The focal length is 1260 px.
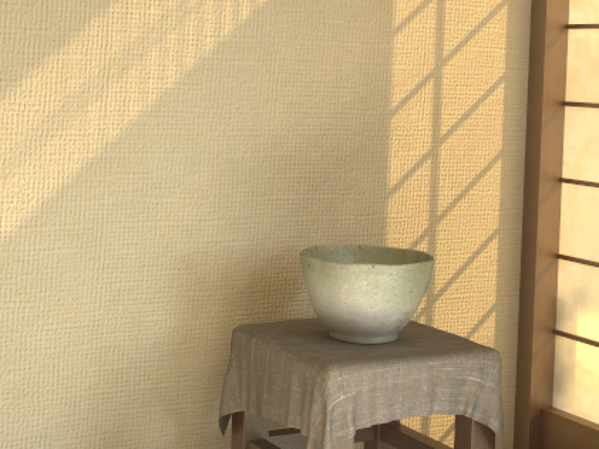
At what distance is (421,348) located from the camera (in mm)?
3324

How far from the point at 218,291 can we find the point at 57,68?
80 centimetres

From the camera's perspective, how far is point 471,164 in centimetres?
405

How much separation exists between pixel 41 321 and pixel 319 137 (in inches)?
38.6

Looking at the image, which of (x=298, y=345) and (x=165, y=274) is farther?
(x=165, y=274)

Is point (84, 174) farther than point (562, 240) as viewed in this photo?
No

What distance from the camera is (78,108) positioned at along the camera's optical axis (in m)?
3.38

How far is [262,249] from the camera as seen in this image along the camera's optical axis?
12.2ft

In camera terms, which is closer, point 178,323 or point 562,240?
point 178,323

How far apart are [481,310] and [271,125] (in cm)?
99

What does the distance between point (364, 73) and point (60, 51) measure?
0.96m

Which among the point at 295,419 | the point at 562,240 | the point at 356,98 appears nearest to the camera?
the point at 295,419

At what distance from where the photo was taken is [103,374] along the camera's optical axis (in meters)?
3.51

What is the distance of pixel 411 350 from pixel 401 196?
750mm

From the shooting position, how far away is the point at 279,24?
364 cm

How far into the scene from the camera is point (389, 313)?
329 cm

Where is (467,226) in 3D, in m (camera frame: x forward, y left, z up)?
(4.07, -0.54, 0.00)

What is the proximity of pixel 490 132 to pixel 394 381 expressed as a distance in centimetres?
118

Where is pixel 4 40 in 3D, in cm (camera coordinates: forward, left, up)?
(325, 77, 48)

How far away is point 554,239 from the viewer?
4155 mm

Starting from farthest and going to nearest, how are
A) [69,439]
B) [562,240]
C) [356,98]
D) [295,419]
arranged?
[562,240] → [356,98] → [69,439] → [295,419]

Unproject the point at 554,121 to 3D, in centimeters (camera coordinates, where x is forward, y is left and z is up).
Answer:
(410, -83, 34)

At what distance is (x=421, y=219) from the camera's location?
3978 millimetres
